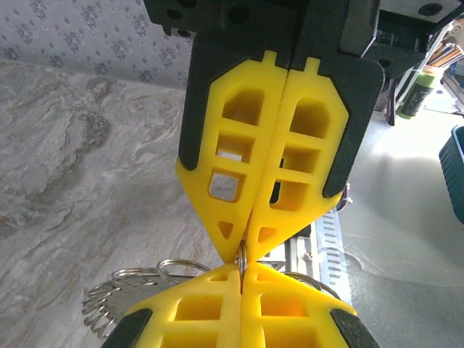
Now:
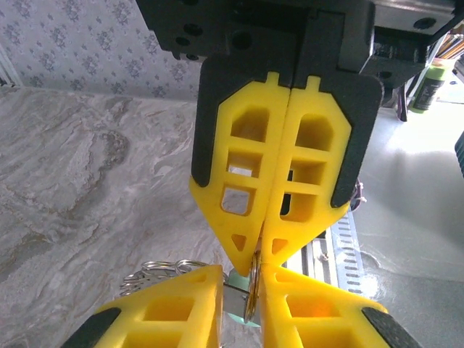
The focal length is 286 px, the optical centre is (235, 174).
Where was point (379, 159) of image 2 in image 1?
[367, 161]
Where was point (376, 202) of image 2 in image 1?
[362, 204]
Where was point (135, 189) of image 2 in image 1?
[113, 175]
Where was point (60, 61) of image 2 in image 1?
[39, 33]
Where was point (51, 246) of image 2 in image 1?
[16, 230]
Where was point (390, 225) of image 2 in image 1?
[374, 228]
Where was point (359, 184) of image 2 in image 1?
[347, 184]
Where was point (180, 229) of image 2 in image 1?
[160, 220]
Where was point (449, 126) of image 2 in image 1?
[434, 134]
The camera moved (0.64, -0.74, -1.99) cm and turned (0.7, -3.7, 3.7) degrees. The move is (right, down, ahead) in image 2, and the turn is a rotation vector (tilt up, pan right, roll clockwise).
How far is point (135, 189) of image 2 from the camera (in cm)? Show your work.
In image 1: (113, 175)
Lens distortion: small
Corrected for the turn = (113, 175) rotated by (-0.7, 3.7, -3.7) degrees = (135, 186)
Disparity in y = 186 - 189 = -3 px, too small to triangulate
Depth by eye ≈ 48.7 cm
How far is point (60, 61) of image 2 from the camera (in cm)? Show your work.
In image 1: (39, 33)
Lens distortion: small
Corrected for the turn = (39, 33) rotated by (-0.7, 3.7, -3.7) degrees = (58, 55)
Disparity in y = 55 - 61 = -6 px, too small to triangulate
Depth by eye ≈ 72.9 cm
